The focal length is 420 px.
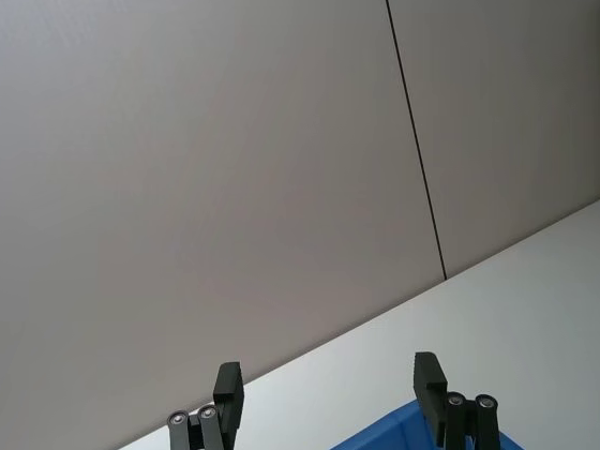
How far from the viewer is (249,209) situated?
53.1 cm

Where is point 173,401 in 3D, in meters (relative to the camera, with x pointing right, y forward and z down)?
(-0.160, 0.528, 0.222)

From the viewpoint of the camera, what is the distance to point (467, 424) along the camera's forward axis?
13.8 cm

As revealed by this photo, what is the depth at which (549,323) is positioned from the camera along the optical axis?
1.667ft

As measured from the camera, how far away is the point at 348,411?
46.2cm

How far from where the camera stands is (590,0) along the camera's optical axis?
69.0cm

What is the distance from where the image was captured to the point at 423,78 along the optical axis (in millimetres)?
603

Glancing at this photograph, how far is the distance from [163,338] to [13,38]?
13.87 inches

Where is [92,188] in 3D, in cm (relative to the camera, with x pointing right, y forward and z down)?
(-22.4, 45.6, -4.0)

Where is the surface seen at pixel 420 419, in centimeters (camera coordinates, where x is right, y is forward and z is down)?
(10.0, 34.7, 16.2)

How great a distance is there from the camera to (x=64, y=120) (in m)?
0.437

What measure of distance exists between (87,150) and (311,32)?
0.985ft

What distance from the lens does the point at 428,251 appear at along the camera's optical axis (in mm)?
660

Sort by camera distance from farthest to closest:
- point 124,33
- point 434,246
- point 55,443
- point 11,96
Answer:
point 434,246 → point 55,443 → point 124,33 → point 11,96

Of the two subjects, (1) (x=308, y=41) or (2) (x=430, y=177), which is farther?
(2) (x=430, y=177)

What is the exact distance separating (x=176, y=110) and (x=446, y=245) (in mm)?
451

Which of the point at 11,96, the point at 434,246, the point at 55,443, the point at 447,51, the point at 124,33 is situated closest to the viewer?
the point at 11,96

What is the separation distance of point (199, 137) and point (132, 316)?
0.223m

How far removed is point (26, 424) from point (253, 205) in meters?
0.353

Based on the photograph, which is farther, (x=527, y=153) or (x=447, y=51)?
(x=527, y=153)

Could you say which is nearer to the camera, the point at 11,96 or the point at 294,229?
the point at 11,96

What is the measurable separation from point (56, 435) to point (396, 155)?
0.553 meters

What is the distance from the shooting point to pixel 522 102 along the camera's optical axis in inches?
26.64
